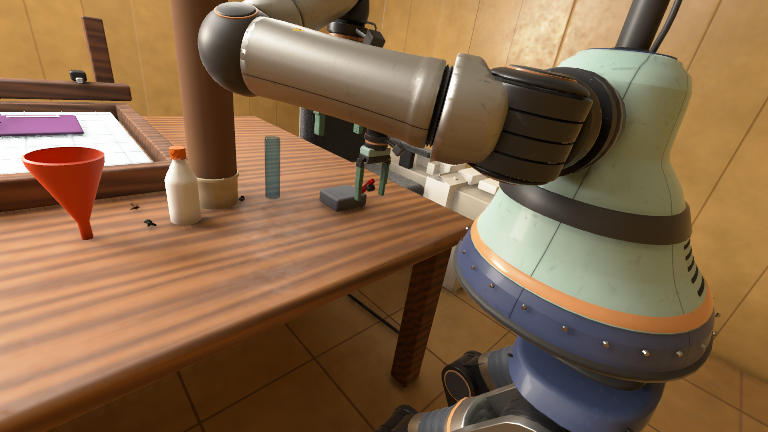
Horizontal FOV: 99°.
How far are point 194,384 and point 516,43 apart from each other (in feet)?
8.361

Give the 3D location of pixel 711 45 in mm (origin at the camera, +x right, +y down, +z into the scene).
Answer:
(1537, -800, 1561)

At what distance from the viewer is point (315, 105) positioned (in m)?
0.330

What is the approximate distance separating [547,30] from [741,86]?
0.983m

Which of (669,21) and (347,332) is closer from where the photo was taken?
(669,21)

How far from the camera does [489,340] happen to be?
1.664 m

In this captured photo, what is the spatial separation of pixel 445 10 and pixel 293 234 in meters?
2.391

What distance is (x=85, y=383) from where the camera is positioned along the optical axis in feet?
1.450

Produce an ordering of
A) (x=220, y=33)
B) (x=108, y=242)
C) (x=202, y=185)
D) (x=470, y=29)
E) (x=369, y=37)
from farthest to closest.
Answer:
(x=470, y=29) > (x=202, y=185) > (x=108, y=242) > (x=369, y=37) > (x=220, y=33)

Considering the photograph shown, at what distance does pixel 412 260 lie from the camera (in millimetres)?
873

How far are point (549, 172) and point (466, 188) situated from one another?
1.779 metres

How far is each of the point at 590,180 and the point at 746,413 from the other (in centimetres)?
197.3

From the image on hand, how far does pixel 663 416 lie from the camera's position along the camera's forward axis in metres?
1.403

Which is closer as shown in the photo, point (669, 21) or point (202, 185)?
point (669, 21)

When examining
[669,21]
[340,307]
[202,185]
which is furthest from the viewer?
[340,307]

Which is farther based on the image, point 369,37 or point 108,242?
point 108,242

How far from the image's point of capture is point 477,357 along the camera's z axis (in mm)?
909

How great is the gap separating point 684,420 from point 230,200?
197.9 centimetres

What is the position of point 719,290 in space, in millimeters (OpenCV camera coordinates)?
(1730, 384, 1714)

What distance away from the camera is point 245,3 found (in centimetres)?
33.3

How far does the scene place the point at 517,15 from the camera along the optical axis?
7.039 feet

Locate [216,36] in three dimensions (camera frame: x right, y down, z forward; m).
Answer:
(-0.158, -0.169, 0.313)

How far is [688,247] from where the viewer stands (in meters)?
0.424
